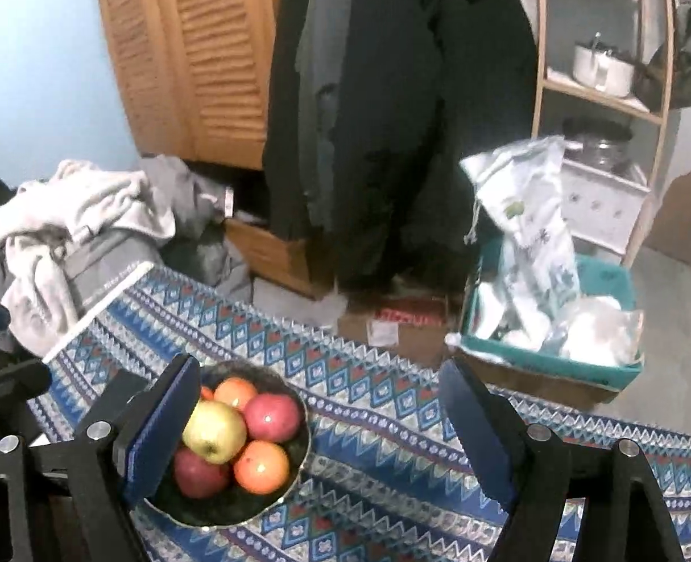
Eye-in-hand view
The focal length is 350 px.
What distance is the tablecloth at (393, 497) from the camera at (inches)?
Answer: 13.6 in
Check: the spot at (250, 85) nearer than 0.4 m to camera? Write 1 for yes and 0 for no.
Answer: 0
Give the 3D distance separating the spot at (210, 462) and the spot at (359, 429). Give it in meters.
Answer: 0.179 m
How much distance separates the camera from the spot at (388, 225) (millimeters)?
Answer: 669 mm
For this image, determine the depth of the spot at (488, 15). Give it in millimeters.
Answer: 513 mm
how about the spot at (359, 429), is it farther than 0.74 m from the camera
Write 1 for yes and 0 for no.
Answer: 0
